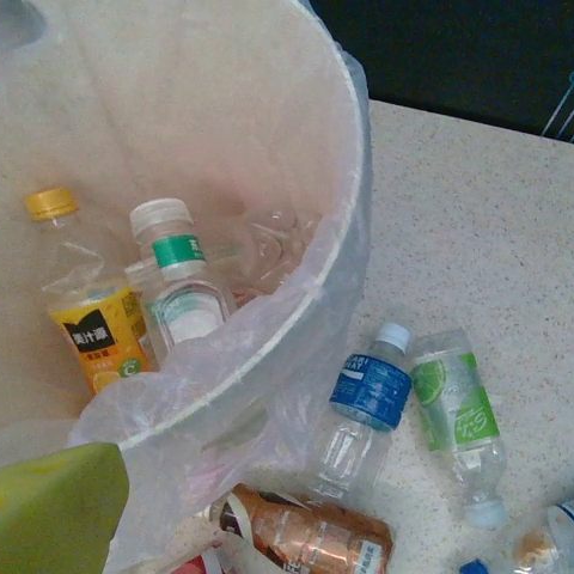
Q1. Tell me the distance from the viewpoint to the blue-capped bottle located at (353, 435). In cm, please.
A1. 37.5

Q2. Tell me the distance from the viewpoint to the orange juice bottle located at (90, 299). In cm, please.
A2. 33.1

Q3. Do we move right or left to line up with the orange juice bottle located at (90, 299)?
A3. left

